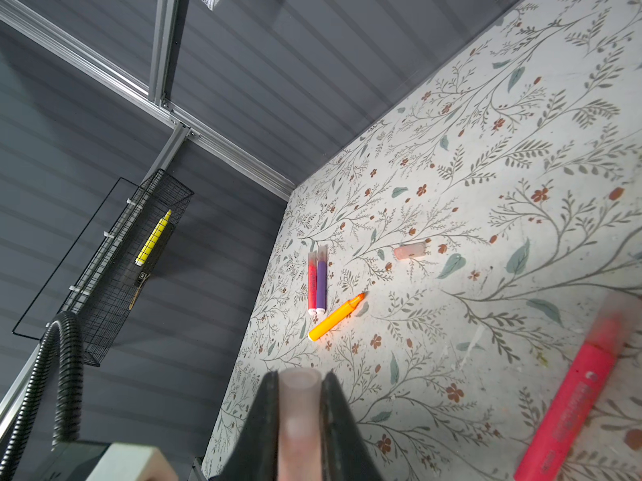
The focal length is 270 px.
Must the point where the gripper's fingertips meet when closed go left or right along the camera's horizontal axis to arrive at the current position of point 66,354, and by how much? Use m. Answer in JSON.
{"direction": "left", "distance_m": 0.130}

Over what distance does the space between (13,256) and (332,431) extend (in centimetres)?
76.9

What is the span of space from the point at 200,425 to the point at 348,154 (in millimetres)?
699

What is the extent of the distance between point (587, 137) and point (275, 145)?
0.681m

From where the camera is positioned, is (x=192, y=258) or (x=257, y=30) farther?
(x=192, y=258)

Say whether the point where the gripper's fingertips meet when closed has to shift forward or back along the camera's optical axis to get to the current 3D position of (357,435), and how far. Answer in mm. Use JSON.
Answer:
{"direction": "back", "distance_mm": 34}

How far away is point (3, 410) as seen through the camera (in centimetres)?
44.6

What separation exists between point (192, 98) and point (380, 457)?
82.2 cm

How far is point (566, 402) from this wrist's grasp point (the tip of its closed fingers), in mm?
188

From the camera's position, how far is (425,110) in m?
0.457

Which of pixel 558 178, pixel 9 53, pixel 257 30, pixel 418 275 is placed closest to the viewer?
pixel 558 178

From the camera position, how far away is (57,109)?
0.601 meters

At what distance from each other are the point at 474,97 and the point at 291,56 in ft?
1.217

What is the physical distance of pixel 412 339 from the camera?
298 mm

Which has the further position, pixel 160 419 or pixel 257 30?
pixel 160 419

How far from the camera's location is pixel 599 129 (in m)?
0.242

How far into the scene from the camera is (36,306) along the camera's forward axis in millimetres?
507

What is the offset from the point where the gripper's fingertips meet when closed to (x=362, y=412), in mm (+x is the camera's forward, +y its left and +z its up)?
(214, -53, -131)

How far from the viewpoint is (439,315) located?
285mm

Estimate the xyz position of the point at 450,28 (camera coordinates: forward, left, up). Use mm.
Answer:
(462, -216, 335)

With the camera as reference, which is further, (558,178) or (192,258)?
(192,258)

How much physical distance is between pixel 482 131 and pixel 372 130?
0.920ft

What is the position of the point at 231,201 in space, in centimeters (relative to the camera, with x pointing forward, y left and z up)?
(80.8, 27.7, 11.4)

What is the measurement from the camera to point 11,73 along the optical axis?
56.4 cm

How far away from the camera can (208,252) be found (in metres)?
0.732

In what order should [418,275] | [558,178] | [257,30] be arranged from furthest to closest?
[257,30] > [418,275] > [558,178]

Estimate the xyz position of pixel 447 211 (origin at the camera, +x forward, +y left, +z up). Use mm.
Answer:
(333, -150, 34)
